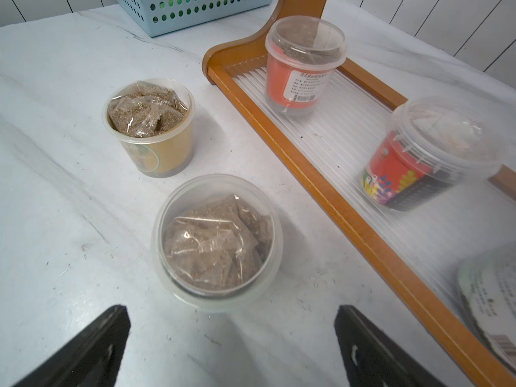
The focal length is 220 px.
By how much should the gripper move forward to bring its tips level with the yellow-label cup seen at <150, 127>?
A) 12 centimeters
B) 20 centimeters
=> A) 12 centimeters
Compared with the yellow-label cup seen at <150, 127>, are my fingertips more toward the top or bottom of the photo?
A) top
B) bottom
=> B) bottom
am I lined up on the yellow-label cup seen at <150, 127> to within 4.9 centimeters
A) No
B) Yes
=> A) No
